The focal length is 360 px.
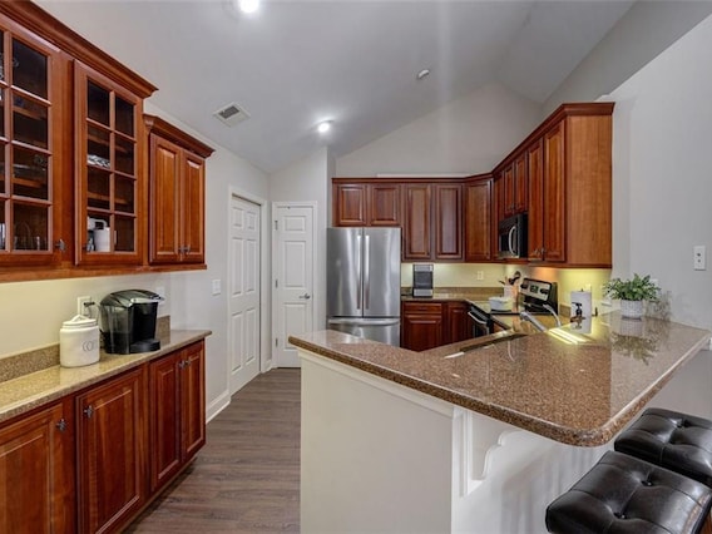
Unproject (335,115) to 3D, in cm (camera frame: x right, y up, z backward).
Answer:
(-21, 160, -383)

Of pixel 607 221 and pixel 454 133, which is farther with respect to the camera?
pixel 454 133

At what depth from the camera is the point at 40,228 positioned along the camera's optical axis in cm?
149

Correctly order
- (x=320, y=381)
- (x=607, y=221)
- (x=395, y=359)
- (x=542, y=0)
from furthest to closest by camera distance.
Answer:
1. (x=542, y=0)
2. (x=607, y=221)
3. (x=320, y=381)
4. (x=395, y=359)

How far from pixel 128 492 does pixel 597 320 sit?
2.75 meters

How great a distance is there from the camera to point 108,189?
1.85 meters

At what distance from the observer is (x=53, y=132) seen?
4.97 feet

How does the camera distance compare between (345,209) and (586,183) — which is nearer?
(586,183)

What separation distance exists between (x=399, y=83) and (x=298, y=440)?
11.5 feet

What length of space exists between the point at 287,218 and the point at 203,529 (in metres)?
3.33

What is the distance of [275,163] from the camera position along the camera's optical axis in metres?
4.37

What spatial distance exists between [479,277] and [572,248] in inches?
99.1

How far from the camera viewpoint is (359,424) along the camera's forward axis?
1212mm

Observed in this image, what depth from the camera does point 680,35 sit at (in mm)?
2449

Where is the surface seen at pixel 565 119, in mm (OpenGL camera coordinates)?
(1475, 1032, -2464)

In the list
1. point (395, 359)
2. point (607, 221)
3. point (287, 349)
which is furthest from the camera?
point (287, 349)

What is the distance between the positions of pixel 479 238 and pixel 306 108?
260 centimetres

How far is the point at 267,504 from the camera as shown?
2.13m

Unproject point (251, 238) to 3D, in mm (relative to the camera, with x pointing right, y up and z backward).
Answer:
(-1202, 326, -4224)

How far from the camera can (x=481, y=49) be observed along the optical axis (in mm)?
3806

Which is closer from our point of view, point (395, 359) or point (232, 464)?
point (395, 359)

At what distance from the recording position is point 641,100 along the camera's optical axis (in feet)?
7.04

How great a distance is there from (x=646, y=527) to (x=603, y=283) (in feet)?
6.86
